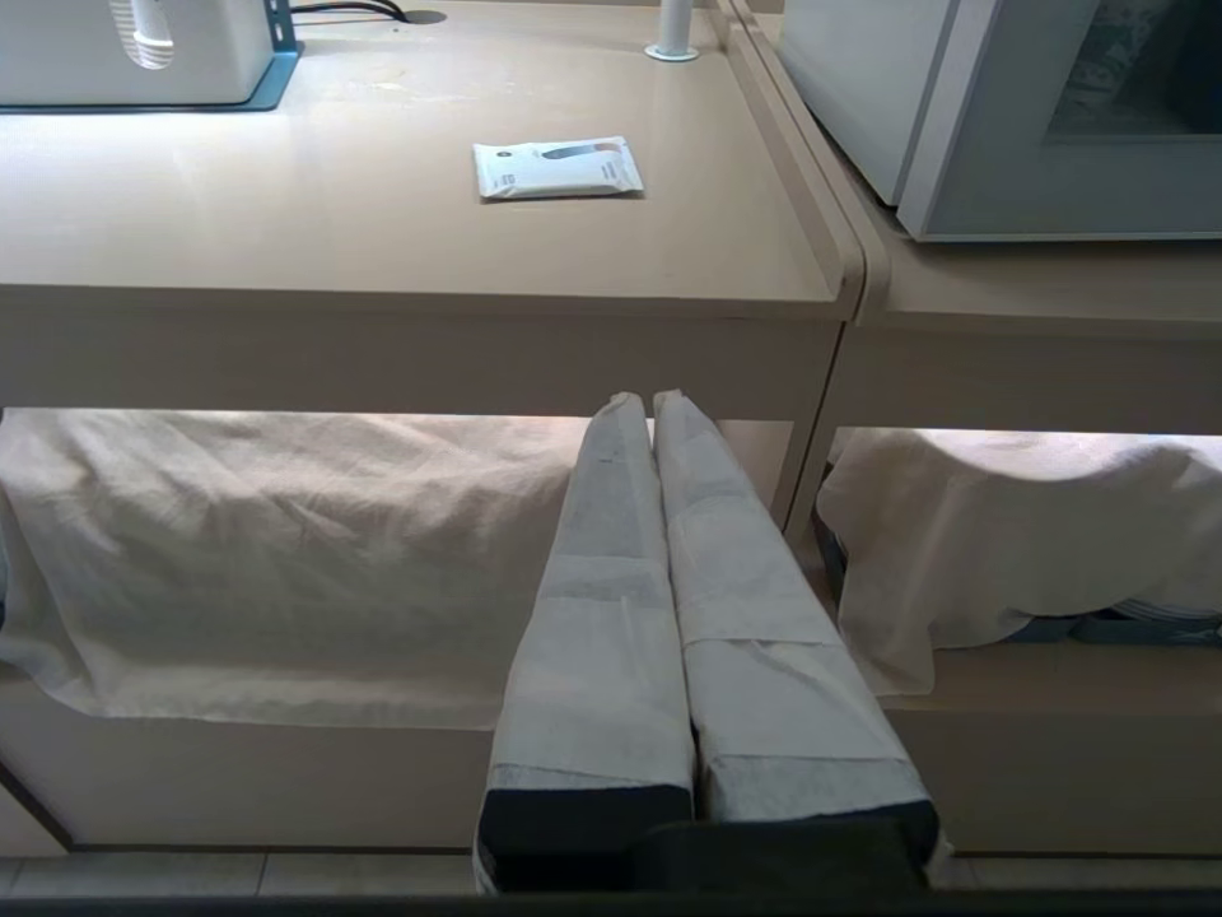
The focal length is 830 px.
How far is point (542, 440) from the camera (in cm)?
84.1
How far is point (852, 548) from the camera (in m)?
0.955
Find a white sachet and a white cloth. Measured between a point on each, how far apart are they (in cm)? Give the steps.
White sachet: pixel (574, 167), depth ≈ 64.9 cm
White cloth: pixel (1004, 530), depth ≈ 82.9 cm
Offset in the image plane ≈ 52.4 cm
Depth offset = 82.9 − 64.9 = 18.0 cm
Distance = √(offset in the image plane² + depth offset²) = √(52.4² + 18.0²) = 55.4 cm
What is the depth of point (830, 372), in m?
0.580
